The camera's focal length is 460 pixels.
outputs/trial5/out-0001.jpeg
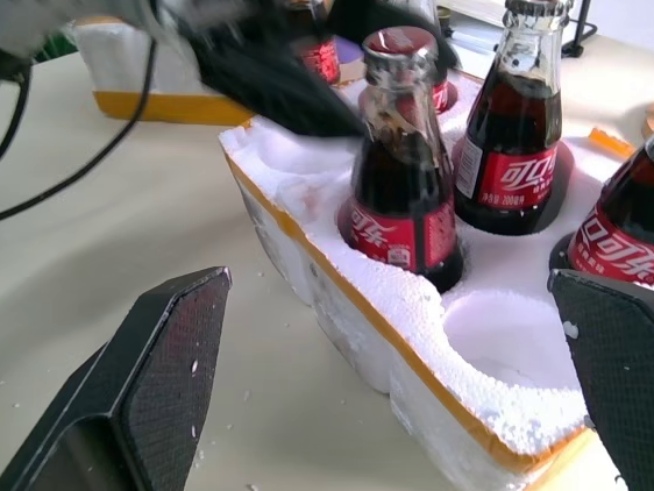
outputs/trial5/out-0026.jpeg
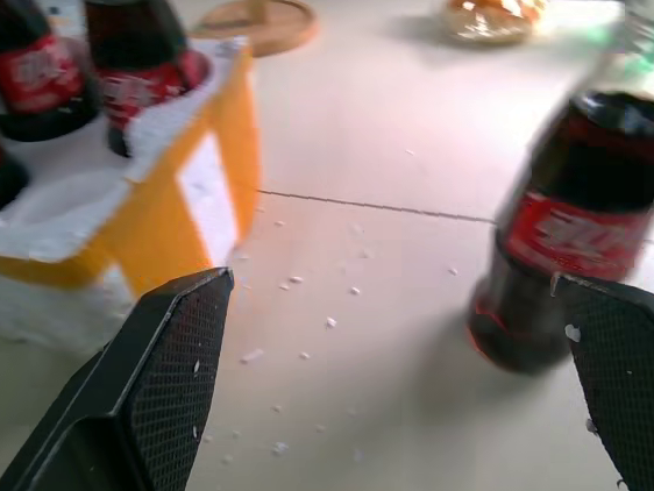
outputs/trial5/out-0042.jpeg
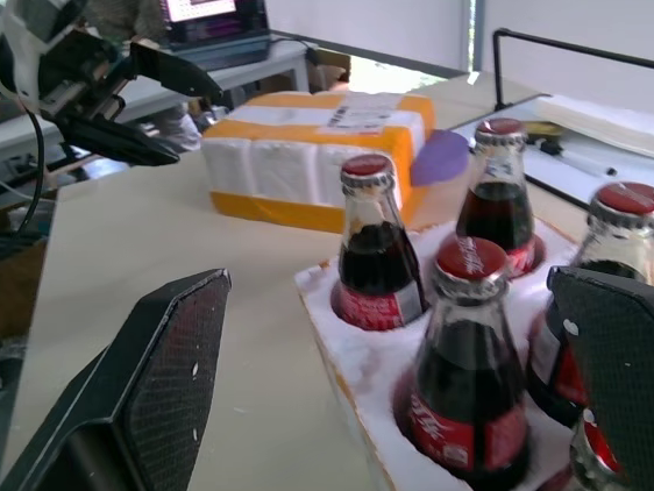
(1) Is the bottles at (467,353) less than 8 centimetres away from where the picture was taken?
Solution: No
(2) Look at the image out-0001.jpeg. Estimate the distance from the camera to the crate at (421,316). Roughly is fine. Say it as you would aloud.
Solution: Nineteen centimetres
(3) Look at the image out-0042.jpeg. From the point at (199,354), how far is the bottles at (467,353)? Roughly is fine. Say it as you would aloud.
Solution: Thirteen centimetres
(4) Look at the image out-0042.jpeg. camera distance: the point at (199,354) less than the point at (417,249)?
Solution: Yes
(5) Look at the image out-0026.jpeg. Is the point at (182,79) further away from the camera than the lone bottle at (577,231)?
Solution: Yes
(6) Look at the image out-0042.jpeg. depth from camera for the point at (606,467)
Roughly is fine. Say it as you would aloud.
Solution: Eleven centimetres
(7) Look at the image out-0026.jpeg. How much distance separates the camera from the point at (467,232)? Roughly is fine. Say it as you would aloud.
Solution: Twenty-nine centimetres
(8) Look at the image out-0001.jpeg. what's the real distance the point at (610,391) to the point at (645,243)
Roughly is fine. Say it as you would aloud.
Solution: Fourteen centimetres
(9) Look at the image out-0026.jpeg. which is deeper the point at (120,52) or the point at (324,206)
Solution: The point at (324,206)
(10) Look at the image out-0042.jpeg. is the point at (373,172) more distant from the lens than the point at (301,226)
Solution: No
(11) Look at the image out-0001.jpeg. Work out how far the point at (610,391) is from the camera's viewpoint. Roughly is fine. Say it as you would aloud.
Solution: Eight centimetres
